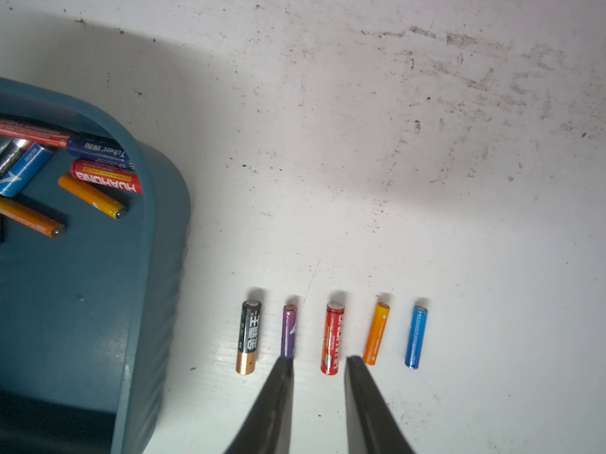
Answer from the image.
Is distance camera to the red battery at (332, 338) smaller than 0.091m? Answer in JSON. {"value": false}
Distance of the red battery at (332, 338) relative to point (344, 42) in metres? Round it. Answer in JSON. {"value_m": 0.20}
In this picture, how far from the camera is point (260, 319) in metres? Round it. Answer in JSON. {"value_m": 0.19}
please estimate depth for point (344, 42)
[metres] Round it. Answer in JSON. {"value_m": 0.18}
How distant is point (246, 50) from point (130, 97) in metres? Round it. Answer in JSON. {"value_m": 0.09}
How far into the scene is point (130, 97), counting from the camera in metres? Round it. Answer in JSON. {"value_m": 0.18}
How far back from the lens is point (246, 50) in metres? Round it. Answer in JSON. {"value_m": 0.18}
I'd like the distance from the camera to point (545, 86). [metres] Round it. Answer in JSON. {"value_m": 0.18}
